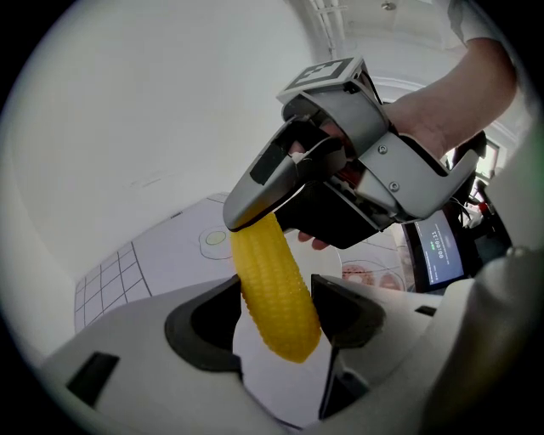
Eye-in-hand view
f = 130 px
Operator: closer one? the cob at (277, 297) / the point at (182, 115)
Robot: The cob at (277, 297).
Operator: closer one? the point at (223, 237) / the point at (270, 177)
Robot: The point at (270, 177).
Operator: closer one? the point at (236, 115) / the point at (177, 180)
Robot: The point at (177, 180).
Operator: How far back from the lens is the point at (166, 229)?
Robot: 0.290 meters.
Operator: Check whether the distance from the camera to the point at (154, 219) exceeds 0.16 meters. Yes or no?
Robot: Yes.
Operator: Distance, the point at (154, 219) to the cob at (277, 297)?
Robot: 0.439 meters.
